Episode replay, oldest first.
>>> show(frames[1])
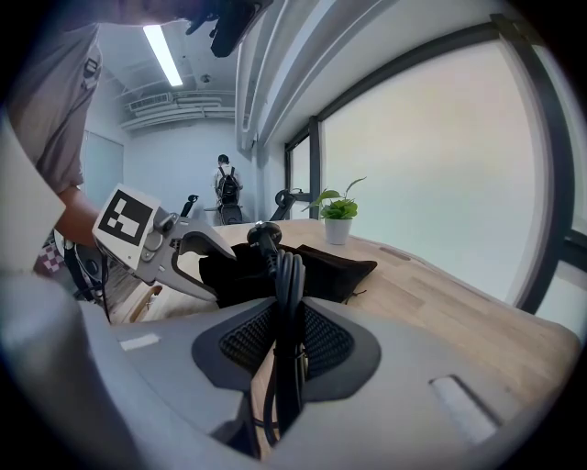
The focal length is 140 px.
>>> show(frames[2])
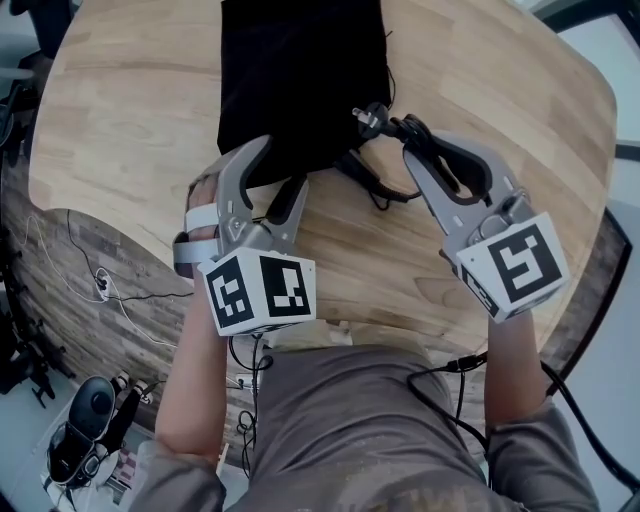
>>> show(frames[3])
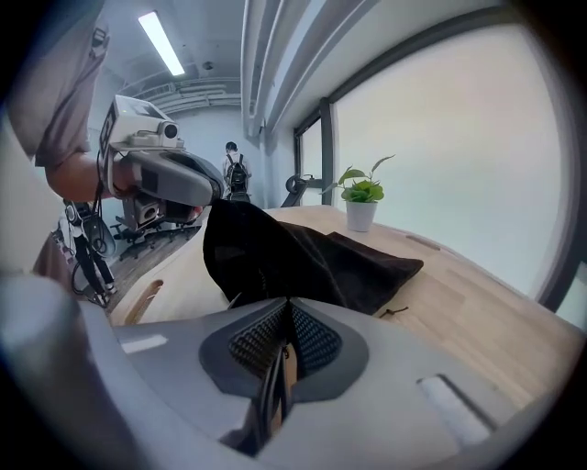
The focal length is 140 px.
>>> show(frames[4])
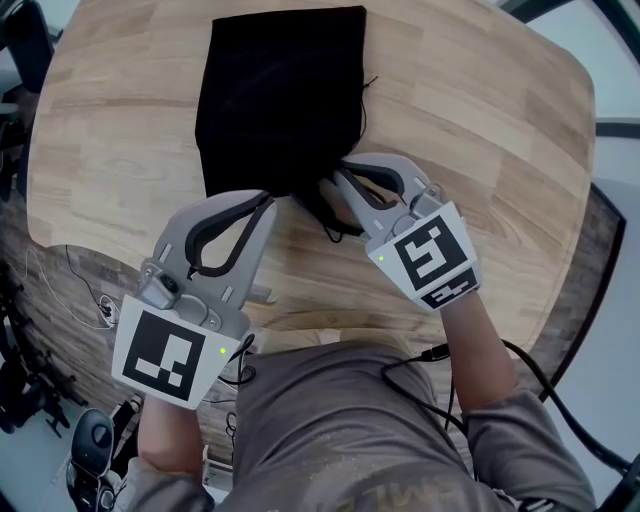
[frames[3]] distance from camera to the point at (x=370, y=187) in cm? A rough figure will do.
Approximately 38 cm.
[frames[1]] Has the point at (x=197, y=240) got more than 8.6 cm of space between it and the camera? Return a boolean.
true
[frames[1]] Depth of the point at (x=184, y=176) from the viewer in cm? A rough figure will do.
It's about 244 cm away.
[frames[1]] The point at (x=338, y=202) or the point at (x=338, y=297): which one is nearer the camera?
Closer: the point at (x=338, y=297)
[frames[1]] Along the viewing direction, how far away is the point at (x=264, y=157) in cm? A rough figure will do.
I'd estimate 240 cm.
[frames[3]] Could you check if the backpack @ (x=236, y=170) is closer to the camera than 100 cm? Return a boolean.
false
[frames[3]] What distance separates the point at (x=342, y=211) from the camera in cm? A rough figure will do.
It's 73 cm away.
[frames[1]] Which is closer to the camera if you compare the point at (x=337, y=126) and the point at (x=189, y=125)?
The point at (x=337, y=126) is closer to the camera.
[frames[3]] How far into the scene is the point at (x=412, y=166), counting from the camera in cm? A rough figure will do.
Roughly 59 cm from the viewpoint.
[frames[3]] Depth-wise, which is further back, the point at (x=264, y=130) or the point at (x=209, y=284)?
Looks like the point at (x=264, y=130).
